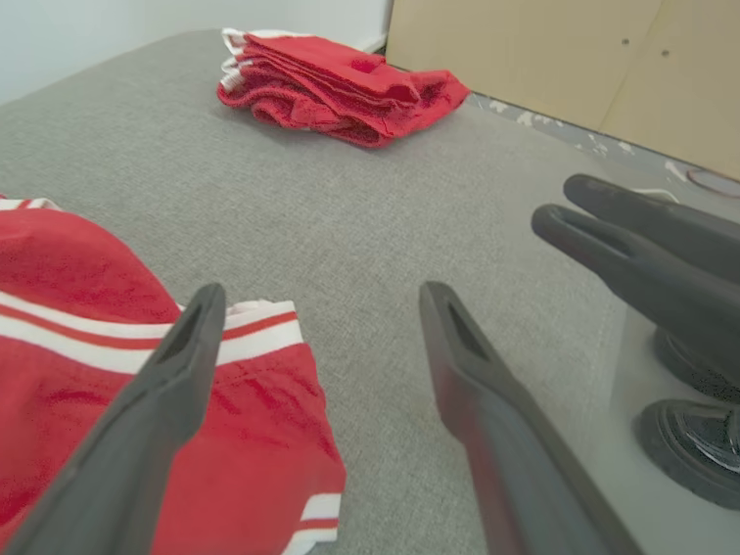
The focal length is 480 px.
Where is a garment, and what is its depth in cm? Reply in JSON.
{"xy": [309, 83], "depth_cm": 34.8}
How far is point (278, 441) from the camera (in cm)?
16.5
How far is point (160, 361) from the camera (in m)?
0.085
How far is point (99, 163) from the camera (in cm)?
31.5
